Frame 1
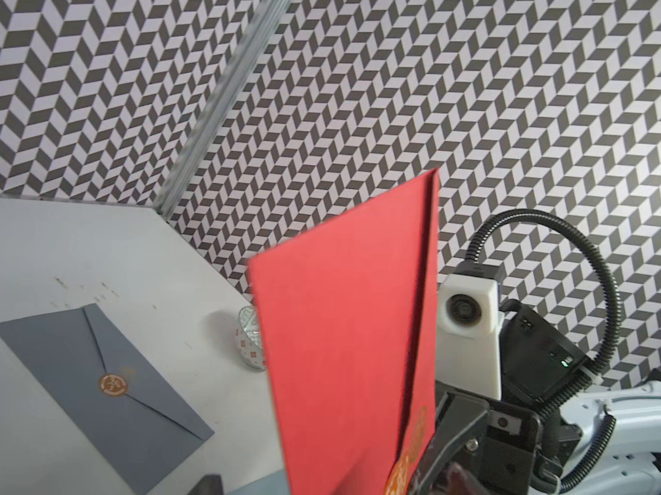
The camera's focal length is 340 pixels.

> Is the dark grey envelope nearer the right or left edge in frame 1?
left
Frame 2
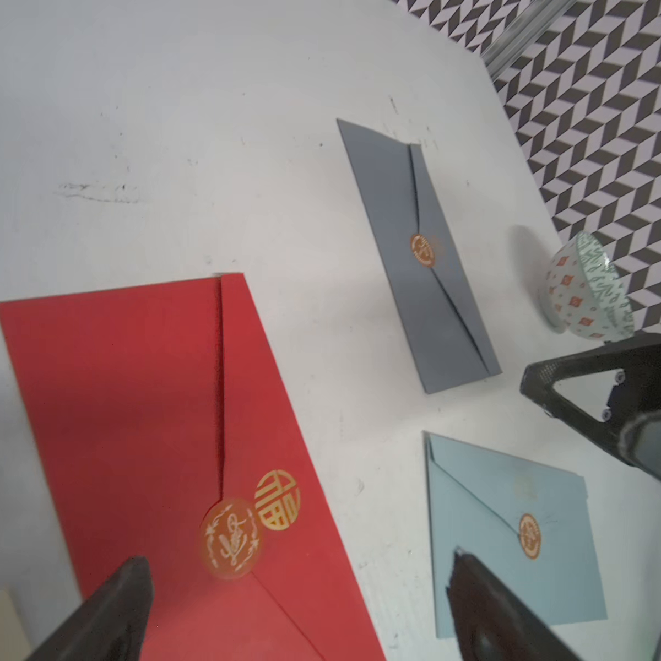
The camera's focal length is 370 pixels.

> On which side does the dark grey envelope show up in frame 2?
right
